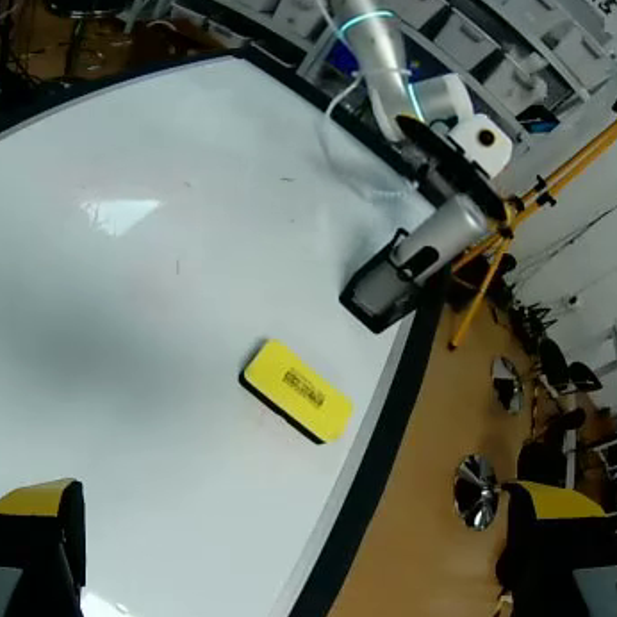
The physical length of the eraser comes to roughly 11.7 cm.
